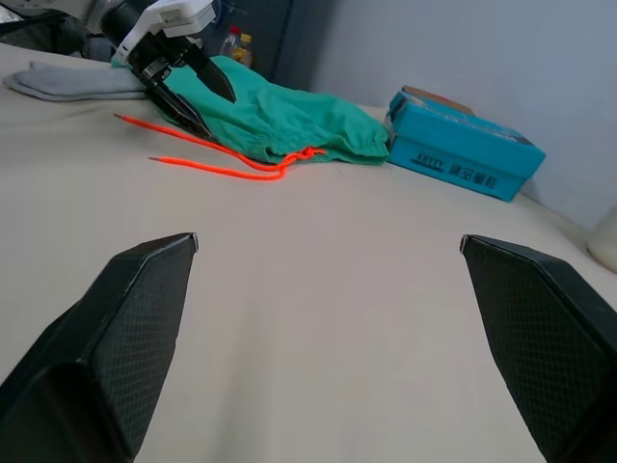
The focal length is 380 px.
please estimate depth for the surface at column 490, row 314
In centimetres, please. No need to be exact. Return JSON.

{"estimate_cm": 9}

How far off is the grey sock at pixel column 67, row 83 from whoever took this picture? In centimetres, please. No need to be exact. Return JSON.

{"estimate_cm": 45}

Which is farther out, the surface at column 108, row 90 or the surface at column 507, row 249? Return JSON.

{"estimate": "surface at column 108, row 90"}

